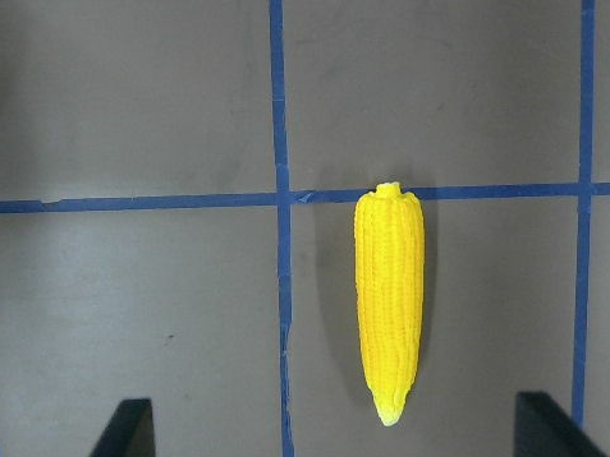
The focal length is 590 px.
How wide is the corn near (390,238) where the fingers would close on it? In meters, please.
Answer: roughly 0.046 meters
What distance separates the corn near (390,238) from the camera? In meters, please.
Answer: roughly 0.424 meters
